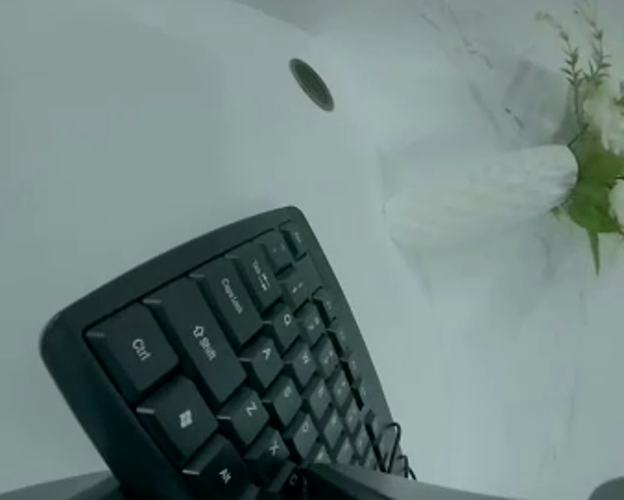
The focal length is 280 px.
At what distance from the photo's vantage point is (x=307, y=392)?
0.099 m

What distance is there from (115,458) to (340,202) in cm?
28.2

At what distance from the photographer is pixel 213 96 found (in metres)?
0.202

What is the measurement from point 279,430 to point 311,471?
19 mm

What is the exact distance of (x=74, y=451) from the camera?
62 mm

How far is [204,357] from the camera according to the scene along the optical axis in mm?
71

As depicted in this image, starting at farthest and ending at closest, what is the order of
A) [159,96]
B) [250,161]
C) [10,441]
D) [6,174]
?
[250,161] > [159,96] > [6,174] > [10,441]

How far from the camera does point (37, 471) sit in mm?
47

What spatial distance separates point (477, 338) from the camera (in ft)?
1.404

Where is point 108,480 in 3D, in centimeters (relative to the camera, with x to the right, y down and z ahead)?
(-4.9, 5.7, 4.1)

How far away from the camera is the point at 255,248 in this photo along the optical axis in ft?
0.356

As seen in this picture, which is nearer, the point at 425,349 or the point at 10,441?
the point at 10,441

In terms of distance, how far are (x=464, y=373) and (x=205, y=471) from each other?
51.3 centimetres

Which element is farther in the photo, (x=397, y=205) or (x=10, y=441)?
(x=397, y=205)

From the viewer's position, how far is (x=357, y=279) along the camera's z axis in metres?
0.276

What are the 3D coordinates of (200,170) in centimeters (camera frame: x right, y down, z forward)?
(-6.6, -5.2, 16.7)

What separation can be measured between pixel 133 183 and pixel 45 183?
0.145 ft

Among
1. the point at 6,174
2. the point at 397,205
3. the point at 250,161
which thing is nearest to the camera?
the point at 6,174

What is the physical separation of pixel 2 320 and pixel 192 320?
79 millimetres

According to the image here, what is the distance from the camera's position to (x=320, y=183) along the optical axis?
0.276m

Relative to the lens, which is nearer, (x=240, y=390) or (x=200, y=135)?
(x=240, y=390)

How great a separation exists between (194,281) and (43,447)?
0.090 meters

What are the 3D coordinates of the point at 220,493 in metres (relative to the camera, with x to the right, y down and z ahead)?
(-0.021, 0.066, 0.054)
